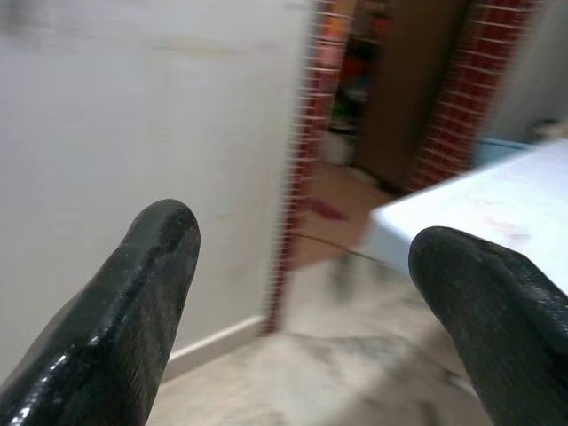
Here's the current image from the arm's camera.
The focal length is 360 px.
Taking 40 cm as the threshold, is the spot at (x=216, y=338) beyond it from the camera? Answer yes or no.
Yes
